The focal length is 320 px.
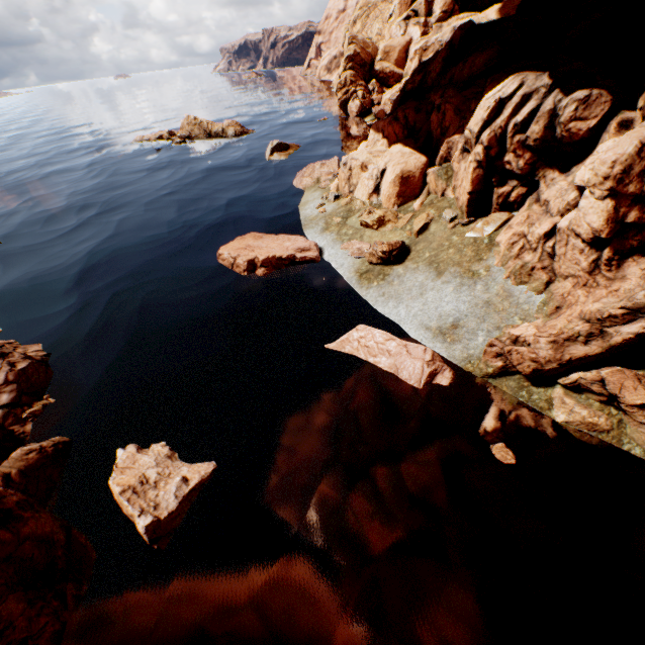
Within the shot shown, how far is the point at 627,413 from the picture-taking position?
782cm

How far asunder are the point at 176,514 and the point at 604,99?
50.6ft

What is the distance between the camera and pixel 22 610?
5.83 metres

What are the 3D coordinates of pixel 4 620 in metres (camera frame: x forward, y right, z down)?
(5.60, -5.52, 5.17)

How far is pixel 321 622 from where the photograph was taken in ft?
19.5

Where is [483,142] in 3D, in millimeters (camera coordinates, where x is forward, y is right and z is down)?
(10732, 5342, -5977)

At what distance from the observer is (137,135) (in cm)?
4475

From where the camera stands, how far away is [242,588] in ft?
21.1

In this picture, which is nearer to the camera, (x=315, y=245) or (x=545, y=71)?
(x=545, y=71)

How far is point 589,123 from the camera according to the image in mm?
9170

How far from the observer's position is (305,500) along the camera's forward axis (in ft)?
24.8

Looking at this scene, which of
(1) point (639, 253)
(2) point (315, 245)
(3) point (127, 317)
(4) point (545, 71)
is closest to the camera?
(1) point (639, 253)

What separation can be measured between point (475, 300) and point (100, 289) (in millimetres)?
16630

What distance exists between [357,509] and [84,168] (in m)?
44.5

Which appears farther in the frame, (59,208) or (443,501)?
(59,208)

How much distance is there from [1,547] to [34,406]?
222 inches

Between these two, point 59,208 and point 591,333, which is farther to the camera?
point 59,208

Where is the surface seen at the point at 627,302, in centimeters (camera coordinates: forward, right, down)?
(749, 705, -45)

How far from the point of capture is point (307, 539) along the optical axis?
22.9ft

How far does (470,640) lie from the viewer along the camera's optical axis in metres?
5.59

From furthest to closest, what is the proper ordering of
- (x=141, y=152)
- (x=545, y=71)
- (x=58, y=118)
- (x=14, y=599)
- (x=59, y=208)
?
(x=58, y=118), (x=141, y=152), (x=59, y=208), (x=545, y=71), (x=14, y=599)

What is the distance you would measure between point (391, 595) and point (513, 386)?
20.2 feet

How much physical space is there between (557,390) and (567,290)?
281 centimetres
